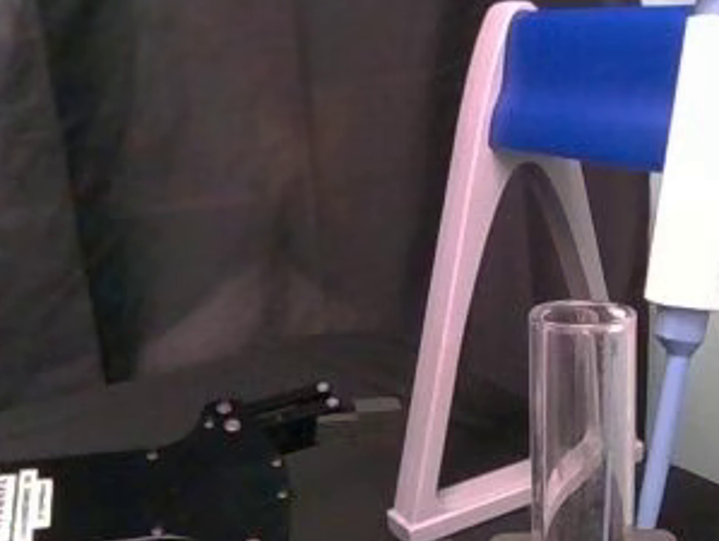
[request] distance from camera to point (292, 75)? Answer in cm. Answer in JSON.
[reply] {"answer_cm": 78.5}
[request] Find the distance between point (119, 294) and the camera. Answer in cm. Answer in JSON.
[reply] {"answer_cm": 77.7}
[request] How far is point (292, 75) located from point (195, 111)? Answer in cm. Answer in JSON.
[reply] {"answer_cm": 8.2}
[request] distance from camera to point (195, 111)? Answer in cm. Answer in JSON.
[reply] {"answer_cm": 76.5}
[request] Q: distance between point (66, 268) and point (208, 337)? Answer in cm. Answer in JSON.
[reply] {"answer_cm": 13.4}
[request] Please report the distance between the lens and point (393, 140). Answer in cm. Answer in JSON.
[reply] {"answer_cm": 82.9}
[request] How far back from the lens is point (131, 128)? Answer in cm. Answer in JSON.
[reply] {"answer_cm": 74.6}
